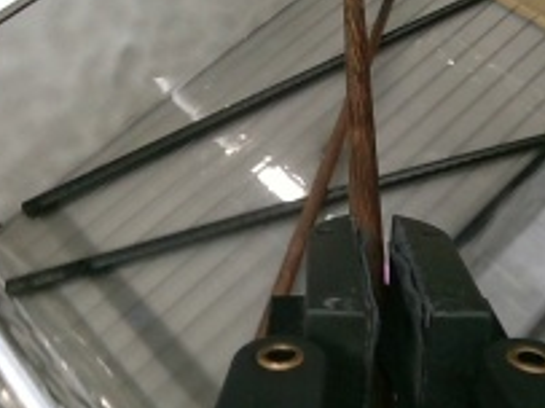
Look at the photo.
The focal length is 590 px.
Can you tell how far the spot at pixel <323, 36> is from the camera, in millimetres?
Relative to the camera, the spot at pixel <323, 36> sits at a depth of 268 millimetres.

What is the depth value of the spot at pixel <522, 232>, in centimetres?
Along the camera's viewing axis, the spot at pixel <522, 232> is 20.8 centimetres out.

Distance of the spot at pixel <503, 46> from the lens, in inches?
The z-distance from the camera to the spot at pixel <503, 46> is 9.8 inches.

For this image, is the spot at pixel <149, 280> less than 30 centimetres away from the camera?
yes

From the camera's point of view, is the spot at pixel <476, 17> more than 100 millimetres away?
yes

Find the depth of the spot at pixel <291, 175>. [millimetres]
Measured from the camera, the spot at pixel <291, 175> is 235 millimetres away.

